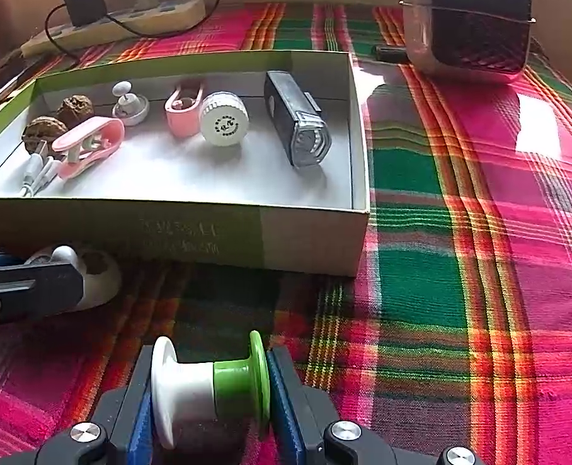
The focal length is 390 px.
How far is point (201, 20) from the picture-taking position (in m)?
0.418

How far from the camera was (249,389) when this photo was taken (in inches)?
3.80

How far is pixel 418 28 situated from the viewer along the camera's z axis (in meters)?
0.261

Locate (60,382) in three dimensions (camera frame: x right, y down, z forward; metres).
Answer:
(-0.083, 0.057, 0.120)

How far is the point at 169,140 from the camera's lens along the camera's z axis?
223 millimetres

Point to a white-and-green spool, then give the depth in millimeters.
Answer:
(210, 390), 96 millimeters

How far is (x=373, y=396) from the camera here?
0.120 meters

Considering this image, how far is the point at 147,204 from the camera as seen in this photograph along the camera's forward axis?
134mm

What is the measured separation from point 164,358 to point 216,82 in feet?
0.664

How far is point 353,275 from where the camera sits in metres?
0.151

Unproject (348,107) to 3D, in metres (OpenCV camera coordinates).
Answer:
(0.042, -0.080, 0.238)

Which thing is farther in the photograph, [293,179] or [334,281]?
[293,179]

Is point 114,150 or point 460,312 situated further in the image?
point 114,150

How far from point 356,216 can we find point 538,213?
0.128 m

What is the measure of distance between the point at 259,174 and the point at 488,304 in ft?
0.413

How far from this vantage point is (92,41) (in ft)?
1.320

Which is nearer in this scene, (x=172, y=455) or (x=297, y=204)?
(x=172, y=455)

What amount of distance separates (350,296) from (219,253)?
0.054m
